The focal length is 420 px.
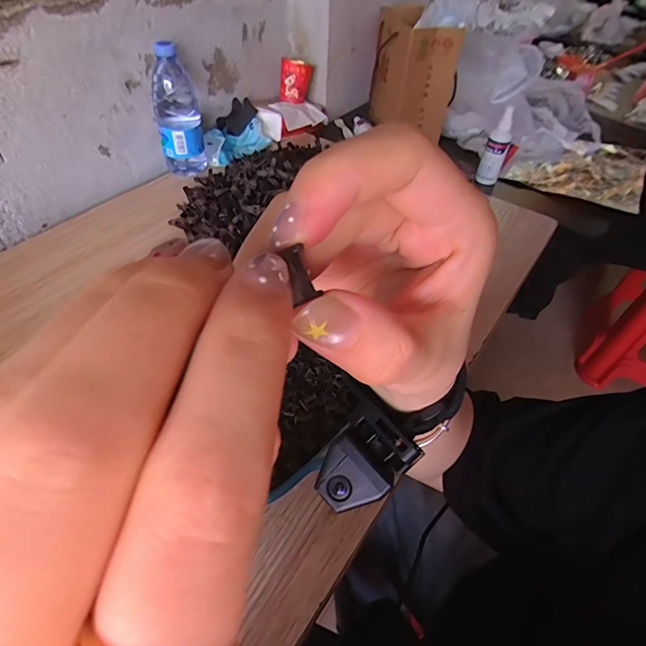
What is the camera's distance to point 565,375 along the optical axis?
1.44 metres

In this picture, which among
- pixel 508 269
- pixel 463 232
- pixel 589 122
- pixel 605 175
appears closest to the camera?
pixel 463 232

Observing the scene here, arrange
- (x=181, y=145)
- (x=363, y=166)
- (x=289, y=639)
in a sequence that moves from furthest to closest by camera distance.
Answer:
(x=181, y=145) → (x=289, y=639) → (x=363, y=166)

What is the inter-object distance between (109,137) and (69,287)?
281 millimetres

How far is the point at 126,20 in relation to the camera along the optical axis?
24.15 inches

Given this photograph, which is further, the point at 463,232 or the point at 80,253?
the point at 80,253

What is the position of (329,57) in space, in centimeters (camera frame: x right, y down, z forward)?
(1.4, -53.7, 85.9)

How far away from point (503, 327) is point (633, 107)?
0.69 metres

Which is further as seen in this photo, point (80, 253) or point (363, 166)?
point (80, 253)

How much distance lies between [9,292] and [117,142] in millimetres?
294

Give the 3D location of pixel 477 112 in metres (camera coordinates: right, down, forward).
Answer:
(0.315, -0.429, 0.865)

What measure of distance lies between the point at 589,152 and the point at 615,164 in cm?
5.8

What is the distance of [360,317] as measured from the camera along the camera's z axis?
9.2cm

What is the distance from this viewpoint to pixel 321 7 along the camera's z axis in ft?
2.67

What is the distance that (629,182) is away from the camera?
821 millimetres

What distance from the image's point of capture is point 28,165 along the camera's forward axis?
23.23 inches

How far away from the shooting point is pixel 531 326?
1.55m

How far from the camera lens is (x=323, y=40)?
0.85 meters

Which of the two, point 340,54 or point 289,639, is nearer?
point 289,639

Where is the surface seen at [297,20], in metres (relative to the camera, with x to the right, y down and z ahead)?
(-0.052, -0.610, 0.856)

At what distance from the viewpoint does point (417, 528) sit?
0.54 m

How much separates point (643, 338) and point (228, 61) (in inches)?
51.90

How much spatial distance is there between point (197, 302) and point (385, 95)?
0.88m
